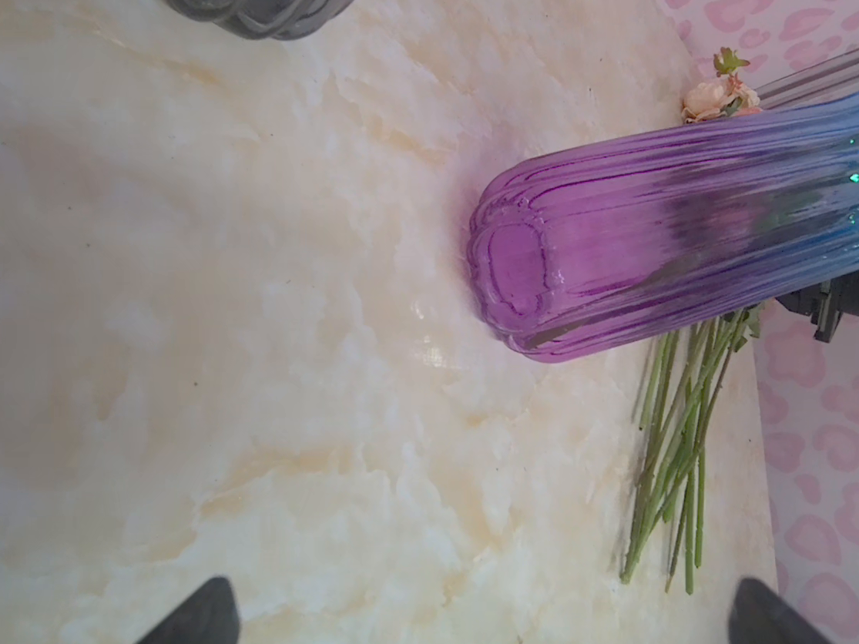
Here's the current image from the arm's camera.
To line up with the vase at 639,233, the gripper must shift right.
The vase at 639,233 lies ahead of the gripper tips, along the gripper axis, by 154 millimeters.
